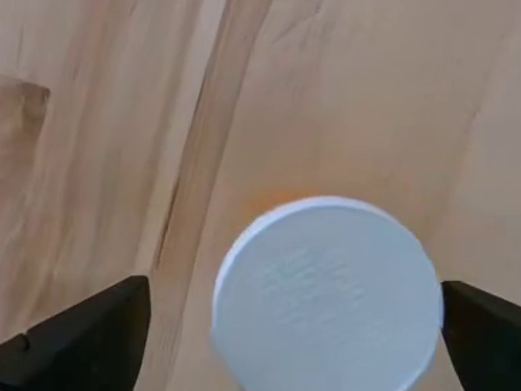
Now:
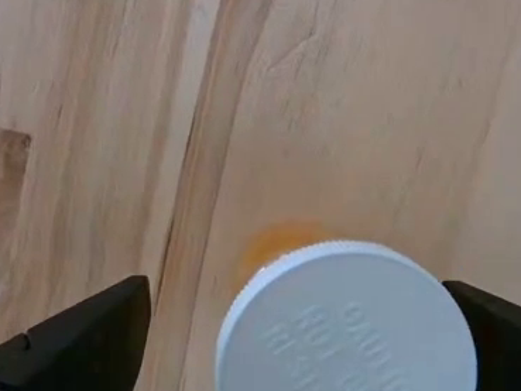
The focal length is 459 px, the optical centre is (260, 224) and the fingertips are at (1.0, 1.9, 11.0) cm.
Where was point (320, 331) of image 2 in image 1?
[306, 273]
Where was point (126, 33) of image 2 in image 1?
out of view
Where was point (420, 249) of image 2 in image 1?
[407, 215]
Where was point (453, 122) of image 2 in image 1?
[446, 100]
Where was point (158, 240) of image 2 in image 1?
[165, 194]
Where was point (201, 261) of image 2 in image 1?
[204, 215]
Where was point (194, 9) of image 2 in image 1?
out of view
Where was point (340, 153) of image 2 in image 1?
[339, 121]
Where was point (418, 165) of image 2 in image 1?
[410, 138]
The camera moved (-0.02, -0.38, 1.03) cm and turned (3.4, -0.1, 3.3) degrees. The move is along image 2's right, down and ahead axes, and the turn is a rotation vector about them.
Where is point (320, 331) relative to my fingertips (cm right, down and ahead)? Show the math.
Match in image 1: (306, 273)
Lens distortion: small
Corrected for the turn = (306, 273) rotated by (-3.4, 0.1, -3.3) degrees = (311, 298)
Disparity in y = 298 - 331 = -33 px
Pixels from centre = 298 - 224 = 74 px
Depth = (focal length * move down - pixels from centre * move ahead) / disparity = (459 * (-0.38) - 74 * 1.03) / (-33) = (-174.42 - 76.22) / (-33) = -250.64 / (-33) = 7.6 cm
Right of the camera = (x - centre x) * depth / focal length = (320 - 260) * 7.6 / 459 = 1.0 cm
Down from the camera = (y - centre y) * depth / focal length = (331 - 224) * 7.6 / 459 = 1.8 cm
From the fingertips = (right, down, depth) - fingertips = (1.0, 1.8, 7.6) - (1.0, 1.9, 11.0) = (0.0, -0.1, -3.4) cm
Would closing now pinch that exact spot? maybe
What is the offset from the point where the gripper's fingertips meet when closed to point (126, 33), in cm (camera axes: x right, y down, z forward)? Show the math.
Match in image 1: out of view, so can't triangulate
Estimated depth: about 12.9 cm
Right of the camera = (x - centre x) * depth / focal length = (126 - 260) * 12.9 / 459 = -3.8 cm
Down from the camera = (y - centre y) * depth / focal length = (33 - 224) * 12.9 / 459 = -5.4 cm
From the fingertips = (right, down, depth) - fingertips = (-3.8, -5.4, 12.9) - (1.0, 1.9, 11.0) = (-4.8, -7.3, 1.9) cm
Would closing now pinch that exact spot? no
